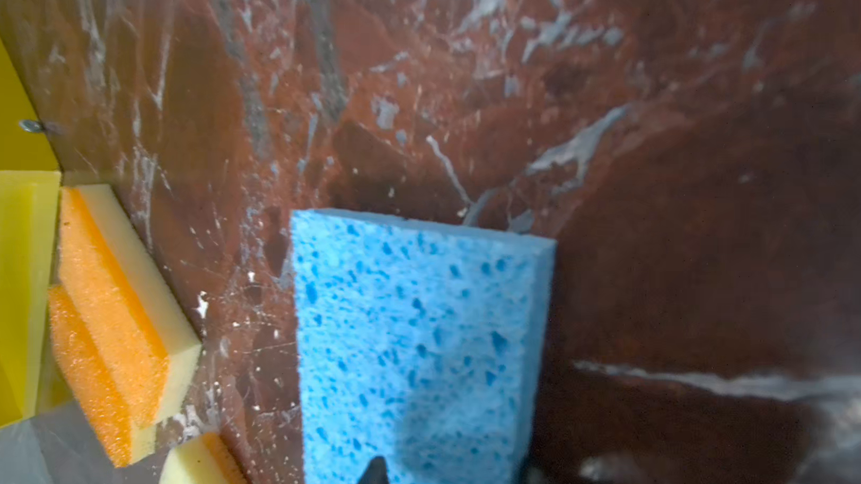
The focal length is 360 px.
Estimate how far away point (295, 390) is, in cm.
14.8
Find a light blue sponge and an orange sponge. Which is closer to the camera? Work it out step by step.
Light blue sponge: pixel (421, 300), depth ≈ 8.3 cm
Orange sponge: pixel (128, 442), depth ≈ 24.0 cm
Compare the depths: 8.3 < 24.0
Closer: light blue sponge
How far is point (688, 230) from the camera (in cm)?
6.7
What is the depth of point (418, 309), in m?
0.083
